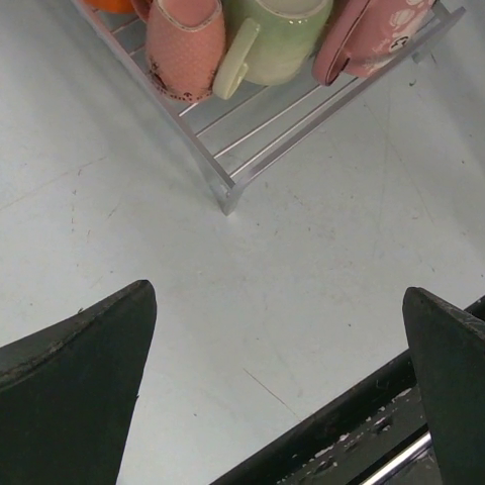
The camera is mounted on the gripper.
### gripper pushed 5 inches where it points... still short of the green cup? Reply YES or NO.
YES

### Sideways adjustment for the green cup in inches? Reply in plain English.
0.1 inches left, approximately.

